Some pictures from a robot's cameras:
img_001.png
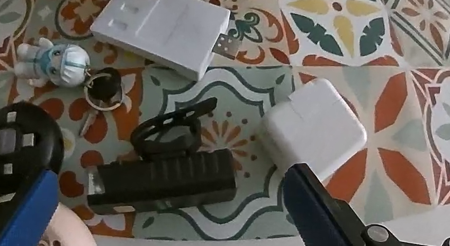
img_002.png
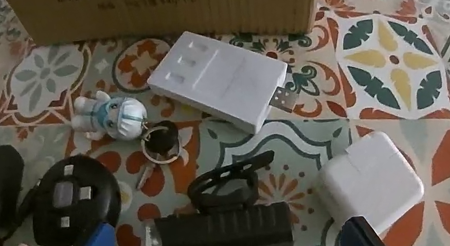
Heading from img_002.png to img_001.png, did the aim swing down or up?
down
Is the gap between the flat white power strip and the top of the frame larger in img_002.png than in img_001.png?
yes
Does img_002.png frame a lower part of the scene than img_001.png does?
no
